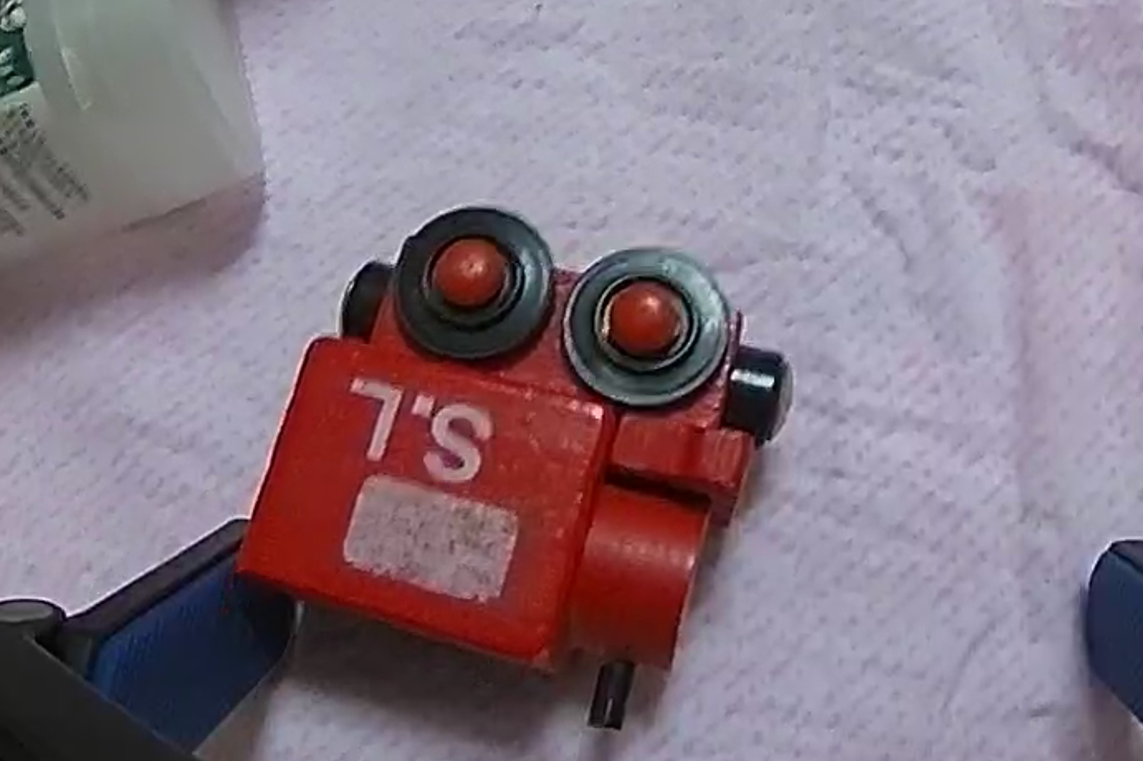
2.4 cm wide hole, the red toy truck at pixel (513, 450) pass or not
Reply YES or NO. NO.
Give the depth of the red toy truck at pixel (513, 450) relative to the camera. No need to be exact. 0.13 m, roughly.
